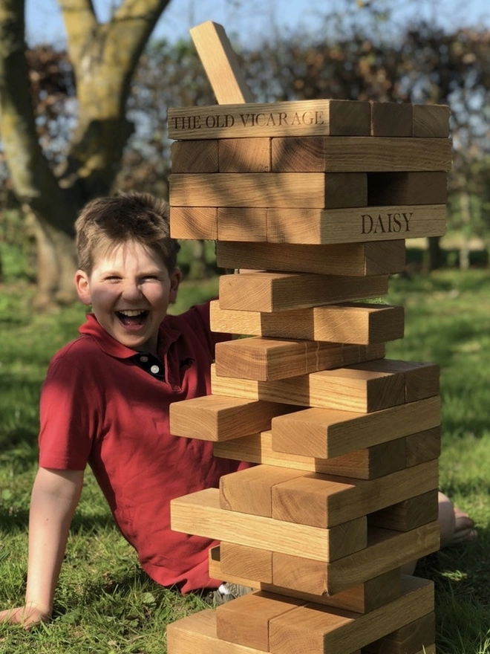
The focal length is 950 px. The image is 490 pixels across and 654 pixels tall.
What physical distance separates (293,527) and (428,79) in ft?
35.0

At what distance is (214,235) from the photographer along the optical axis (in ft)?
7.75

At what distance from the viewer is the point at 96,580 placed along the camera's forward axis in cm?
320

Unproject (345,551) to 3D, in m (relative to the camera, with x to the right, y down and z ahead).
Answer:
(0.24, 0.53, 2.26)

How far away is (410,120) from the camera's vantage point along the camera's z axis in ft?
7.62

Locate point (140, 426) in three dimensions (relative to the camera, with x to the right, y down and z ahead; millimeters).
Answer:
(-323, 309, 2943)

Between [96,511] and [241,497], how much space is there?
1.64 metres

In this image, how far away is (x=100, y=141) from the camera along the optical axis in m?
9.05

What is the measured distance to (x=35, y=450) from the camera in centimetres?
468

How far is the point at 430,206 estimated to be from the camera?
244cm

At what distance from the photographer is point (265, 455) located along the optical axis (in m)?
2.45

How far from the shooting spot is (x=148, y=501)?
298cm

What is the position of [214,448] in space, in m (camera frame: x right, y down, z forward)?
(-0.08, 0.32, 2.54)

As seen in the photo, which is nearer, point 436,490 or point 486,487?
point 436,490

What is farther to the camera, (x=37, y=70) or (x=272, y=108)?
(x=37, y=70)

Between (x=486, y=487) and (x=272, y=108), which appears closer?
(x=272, y=108)

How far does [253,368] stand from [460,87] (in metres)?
10.8

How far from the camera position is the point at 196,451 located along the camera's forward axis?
302 centimetres

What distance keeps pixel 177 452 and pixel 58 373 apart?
45 centimetres

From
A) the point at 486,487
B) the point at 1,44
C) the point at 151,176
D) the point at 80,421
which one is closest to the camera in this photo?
the point at 80,421

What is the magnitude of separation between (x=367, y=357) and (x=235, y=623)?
761mm

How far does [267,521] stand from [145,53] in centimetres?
1063

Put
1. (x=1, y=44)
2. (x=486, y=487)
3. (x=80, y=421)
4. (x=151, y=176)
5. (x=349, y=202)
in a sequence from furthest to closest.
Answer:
1. (x=151, y=176)
2. (x=1, y=44)
3. (x=486, y=487)
4. (x=80, y=421)
5. (x=349, y=202)
